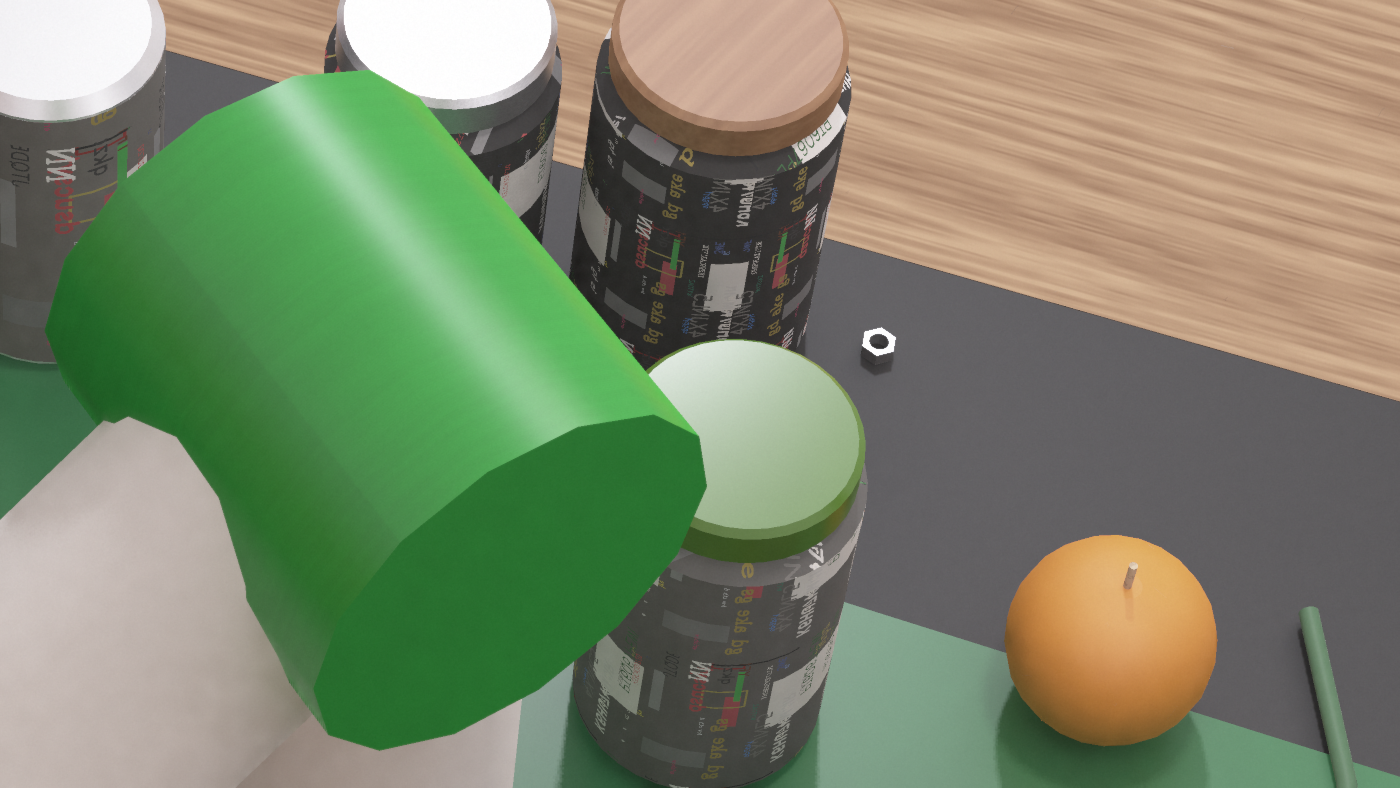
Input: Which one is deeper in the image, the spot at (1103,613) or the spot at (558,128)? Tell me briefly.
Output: The spot at (558,128), I'd say.
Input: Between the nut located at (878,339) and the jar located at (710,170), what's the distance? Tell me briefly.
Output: I'd say 0.13 metres.
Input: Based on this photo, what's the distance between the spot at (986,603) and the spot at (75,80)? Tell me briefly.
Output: Approximately 0.31 metres.
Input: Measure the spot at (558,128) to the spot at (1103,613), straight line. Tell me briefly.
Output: My estimate is 1.25 metres.
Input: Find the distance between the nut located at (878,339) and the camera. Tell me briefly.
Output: Its depth is about 1.48 metres.
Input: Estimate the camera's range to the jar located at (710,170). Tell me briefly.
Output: The camera is 1.37 metres from the jar located at (710,170).
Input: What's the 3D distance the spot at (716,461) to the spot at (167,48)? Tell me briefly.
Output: Somewhere around 1.35 metres.
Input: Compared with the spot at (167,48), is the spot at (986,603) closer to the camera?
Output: Yes
